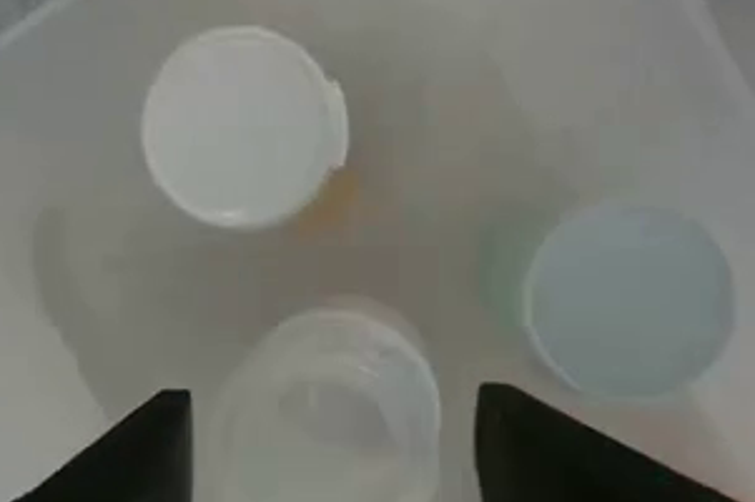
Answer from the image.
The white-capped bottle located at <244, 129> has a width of 1 inch.
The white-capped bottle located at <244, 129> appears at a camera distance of 4 inches.
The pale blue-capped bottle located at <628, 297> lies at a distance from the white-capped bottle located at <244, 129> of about 2 inches.
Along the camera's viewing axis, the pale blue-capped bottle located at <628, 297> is 4 inches out.
